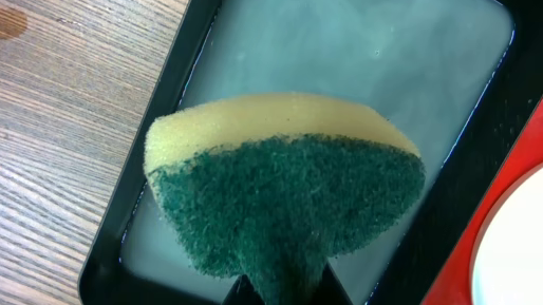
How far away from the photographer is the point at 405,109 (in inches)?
8.36

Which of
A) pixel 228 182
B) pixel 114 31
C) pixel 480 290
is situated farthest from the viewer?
pixel 480 290

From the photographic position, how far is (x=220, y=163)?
0.07 meters

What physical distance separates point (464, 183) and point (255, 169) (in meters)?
0.18

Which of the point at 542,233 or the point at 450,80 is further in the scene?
the point at 542,233

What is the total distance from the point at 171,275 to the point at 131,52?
143 mm

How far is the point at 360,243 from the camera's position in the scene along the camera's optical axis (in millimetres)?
82

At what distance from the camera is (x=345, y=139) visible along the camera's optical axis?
0.225ft

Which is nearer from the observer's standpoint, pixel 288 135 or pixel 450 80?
pixel 288 135

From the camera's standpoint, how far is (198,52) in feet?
0.65

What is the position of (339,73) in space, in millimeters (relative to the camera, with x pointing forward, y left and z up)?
(206, -42, 48)

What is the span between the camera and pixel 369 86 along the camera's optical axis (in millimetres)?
208

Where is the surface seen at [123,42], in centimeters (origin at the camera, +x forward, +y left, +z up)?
(19.9, 8.5, 6.3)

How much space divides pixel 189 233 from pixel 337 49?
0.535 feet

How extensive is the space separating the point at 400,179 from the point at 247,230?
0.04 m

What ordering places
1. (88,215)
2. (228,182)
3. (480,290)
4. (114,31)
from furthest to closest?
(480,290) → (88,215) → (114,31) → (228,182)

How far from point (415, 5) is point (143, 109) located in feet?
0.57

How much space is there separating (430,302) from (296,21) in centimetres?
21.9

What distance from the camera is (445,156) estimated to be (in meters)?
0.22

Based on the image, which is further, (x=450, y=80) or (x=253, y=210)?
(x=450, y=80)

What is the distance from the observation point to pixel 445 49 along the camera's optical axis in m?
0.20

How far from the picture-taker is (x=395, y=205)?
0.08m

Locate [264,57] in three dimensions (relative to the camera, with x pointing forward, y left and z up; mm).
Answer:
(202, 4, 56)
